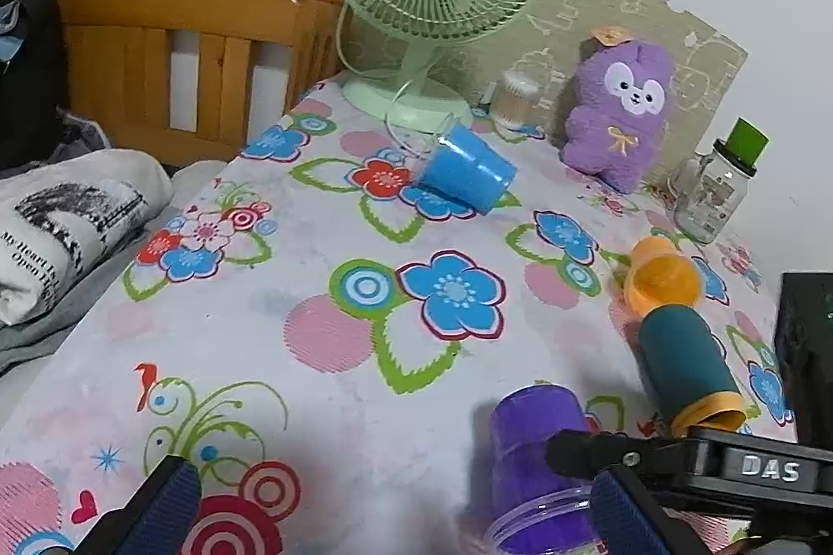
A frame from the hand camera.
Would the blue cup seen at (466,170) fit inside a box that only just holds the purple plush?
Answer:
Yes
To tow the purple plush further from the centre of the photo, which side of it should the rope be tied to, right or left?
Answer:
Right
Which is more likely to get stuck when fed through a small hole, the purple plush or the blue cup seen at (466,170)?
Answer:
The purple plush
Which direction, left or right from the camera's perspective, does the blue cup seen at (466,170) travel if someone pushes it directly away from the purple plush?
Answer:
Left
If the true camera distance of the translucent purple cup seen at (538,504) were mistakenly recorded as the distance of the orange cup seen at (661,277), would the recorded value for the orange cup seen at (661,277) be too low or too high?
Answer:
Too low
